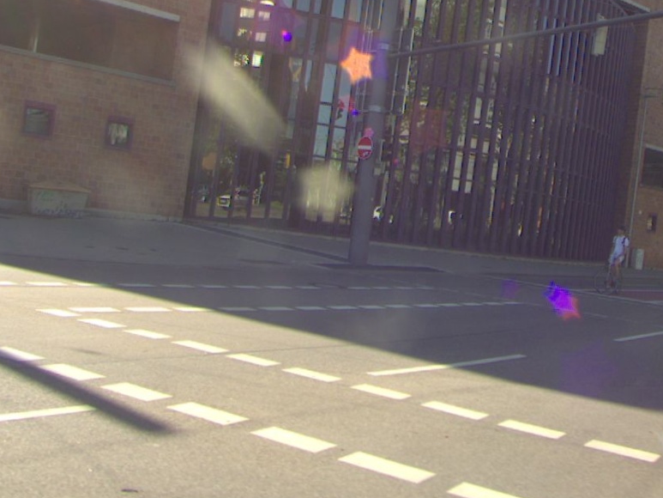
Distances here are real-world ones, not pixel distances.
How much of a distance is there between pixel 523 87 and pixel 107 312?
25386mm

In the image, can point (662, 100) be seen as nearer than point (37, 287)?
No

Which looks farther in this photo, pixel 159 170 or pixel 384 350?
pixel 159 170

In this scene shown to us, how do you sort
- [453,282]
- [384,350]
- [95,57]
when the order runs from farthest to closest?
[95,57] → [453,282] → [384,350]

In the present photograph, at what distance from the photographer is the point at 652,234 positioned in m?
43.8

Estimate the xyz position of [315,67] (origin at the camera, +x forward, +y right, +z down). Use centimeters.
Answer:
(3499, -63, -723)

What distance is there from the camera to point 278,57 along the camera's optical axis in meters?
29.1

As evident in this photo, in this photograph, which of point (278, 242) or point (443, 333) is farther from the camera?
point (278, 242)

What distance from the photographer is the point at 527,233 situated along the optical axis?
3359 centimetres

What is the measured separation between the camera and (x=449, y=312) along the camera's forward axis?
46.5 feet

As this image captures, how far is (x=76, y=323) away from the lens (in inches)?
366

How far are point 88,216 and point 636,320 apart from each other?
1728 cm

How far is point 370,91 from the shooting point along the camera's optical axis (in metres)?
23.6

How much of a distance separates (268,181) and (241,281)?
44.2 feet

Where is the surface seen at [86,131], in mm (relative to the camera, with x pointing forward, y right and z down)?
(26375, -7330, -3439)

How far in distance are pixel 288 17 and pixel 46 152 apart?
902 centimetres

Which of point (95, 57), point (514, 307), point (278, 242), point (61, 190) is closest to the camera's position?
point (514, 307)

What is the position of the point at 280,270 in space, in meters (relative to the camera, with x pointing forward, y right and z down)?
(19.48, -1.10, 0.47)

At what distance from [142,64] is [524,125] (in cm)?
1465

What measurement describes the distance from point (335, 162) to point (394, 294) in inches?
538

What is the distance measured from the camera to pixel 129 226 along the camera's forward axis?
84.8 ft

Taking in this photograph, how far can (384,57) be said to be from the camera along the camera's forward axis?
2267 cm

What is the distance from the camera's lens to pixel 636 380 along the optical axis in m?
9.47
